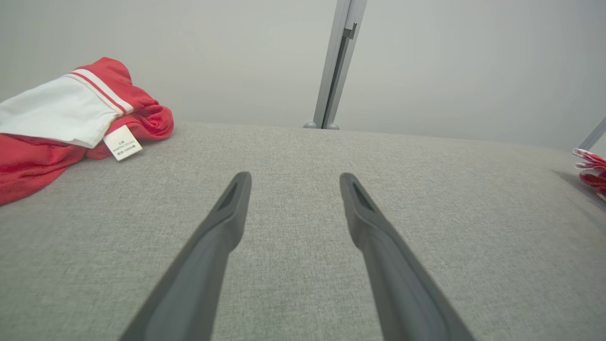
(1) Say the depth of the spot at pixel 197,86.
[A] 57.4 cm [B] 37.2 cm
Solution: A
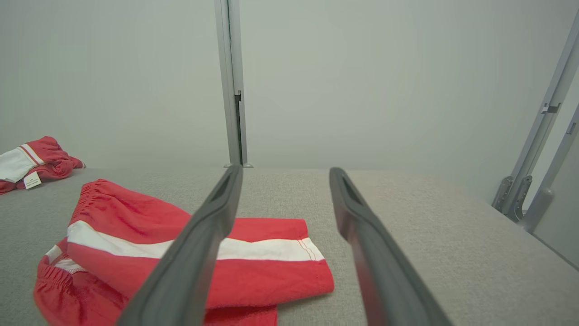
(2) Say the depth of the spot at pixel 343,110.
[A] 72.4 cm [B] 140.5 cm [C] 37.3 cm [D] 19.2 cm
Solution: A
